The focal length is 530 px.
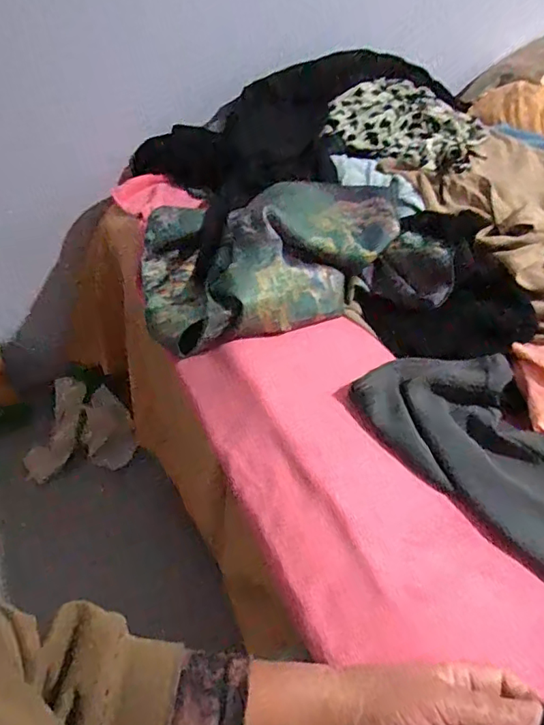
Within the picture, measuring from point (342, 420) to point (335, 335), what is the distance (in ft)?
0.430

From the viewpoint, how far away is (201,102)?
3.091 feet

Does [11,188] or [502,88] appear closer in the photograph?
[502,88]

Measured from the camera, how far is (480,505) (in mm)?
522

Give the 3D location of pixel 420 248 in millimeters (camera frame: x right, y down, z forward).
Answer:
(197, -151, 705)

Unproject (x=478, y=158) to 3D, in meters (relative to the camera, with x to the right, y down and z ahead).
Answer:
(0.331, -0.327, 0.852)

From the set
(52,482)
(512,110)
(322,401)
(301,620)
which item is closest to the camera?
(301,620)

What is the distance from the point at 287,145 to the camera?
1083mm

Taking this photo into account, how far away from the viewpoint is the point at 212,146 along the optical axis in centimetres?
103.7

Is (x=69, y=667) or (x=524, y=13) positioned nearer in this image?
(x=69, y=667)

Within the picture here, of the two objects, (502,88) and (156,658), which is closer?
(156,658)

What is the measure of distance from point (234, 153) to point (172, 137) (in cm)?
13.3

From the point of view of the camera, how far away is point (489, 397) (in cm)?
58.6

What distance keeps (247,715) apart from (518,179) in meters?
0.799

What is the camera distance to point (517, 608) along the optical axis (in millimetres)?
455

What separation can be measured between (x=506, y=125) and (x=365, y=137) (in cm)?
27.5

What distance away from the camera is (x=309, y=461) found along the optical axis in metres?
0.565

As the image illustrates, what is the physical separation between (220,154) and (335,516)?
791 mm

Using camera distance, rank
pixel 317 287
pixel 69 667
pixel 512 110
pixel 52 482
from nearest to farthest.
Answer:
pixel 69 667, pixel 317 287, pixel 512 110, pixel 52 482

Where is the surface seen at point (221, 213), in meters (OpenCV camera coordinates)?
(-0.072, -0.210, 0.749)

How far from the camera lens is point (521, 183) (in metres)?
0.813

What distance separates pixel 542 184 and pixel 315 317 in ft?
1.419

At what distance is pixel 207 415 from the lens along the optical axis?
2.089 ft
